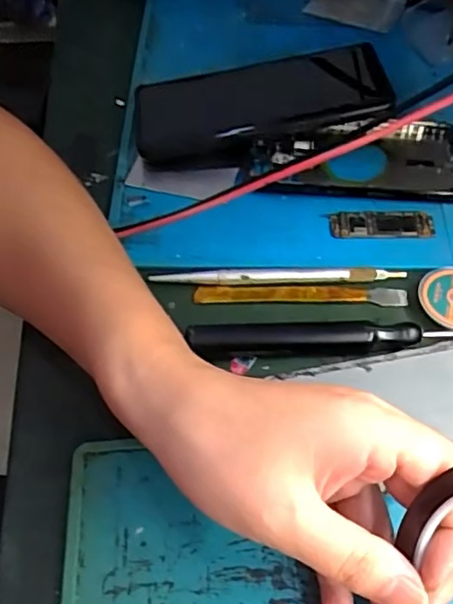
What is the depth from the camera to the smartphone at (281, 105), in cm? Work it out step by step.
Opposite edges: (134, 138), (392, 87)
Real size parallel to the image plane ≈ 17.6 cm
Size in pixels = √((392 − 134)² + (138 − 87)²) = 263 px
Focal length ≈ 590 px
Depth = focal length × real size ÷ size in pixels = 590 × 17.6 ÷ 263 = 39.5 cm
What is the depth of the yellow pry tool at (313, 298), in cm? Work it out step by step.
Opposite edges: (193, 294), (407, 297)
Real size parallel to the image plane ≈ 12.3 cm
Size in pixels = √((407 − 193)² + (297 − 294)²) = 214 px
Depth = focal length × real size ÷ size in pixels = 590 × 12.3 ÷ 214 = 33.9 cm
